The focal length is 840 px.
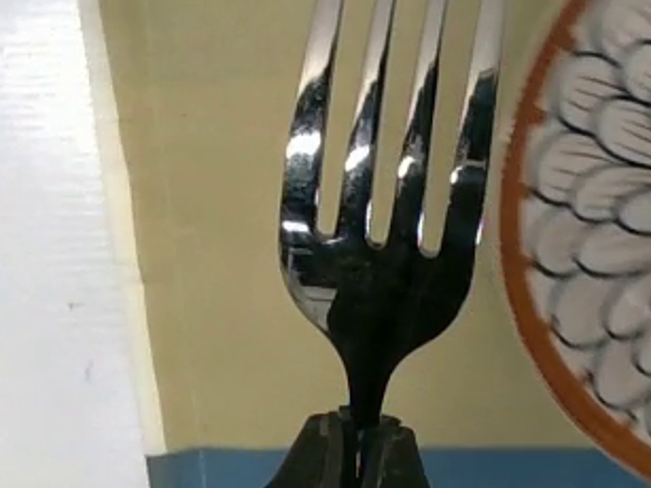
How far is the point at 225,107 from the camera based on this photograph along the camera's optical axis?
27.4 cm

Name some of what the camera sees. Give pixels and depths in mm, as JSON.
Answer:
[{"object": "fork", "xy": [380, 276], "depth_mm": 129}]

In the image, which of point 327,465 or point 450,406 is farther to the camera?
point 450,406

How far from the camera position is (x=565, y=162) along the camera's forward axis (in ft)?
0.822

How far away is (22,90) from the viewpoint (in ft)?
0.935

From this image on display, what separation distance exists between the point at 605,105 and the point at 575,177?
0.074ft

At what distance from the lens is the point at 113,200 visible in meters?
0.290

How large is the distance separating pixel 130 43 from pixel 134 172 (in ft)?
0.133

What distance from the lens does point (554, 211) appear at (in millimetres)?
253

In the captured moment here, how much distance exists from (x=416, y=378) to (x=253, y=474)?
7.4cm

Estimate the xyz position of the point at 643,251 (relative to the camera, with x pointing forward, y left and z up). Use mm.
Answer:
(262, -102, -2)

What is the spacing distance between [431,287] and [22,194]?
8.10 inches

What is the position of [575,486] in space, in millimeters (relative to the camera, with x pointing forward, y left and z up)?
(294, -93, -90)

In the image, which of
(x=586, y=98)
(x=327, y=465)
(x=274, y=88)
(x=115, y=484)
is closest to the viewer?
(x=327, y=465)

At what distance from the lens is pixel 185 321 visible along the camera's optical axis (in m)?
0.298

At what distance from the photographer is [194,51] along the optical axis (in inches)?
10.68

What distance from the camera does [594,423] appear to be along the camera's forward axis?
0.253 meters

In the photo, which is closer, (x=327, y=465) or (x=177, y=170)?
(x=327, y=465)
